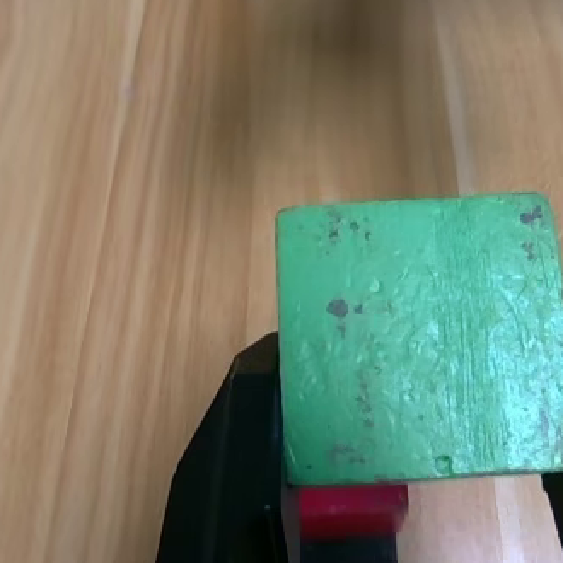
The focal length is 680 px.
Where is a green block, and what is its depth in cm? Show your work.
Location: (430, 364)
Edge pixels: (418, 199), (434, 477)
Size in pixels = sqrt((434 - 418)**2 + (477 - 199)**2) = 278 px
Real size ~ 4.1 cm
Distance = focal length * real size / size in pixels = 680 * 4.1 / 278 = 10.0 cm
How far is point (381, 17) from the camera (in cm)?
31.8
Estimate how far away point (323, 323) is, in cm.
9.8
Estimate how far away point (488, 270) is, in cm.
9.9
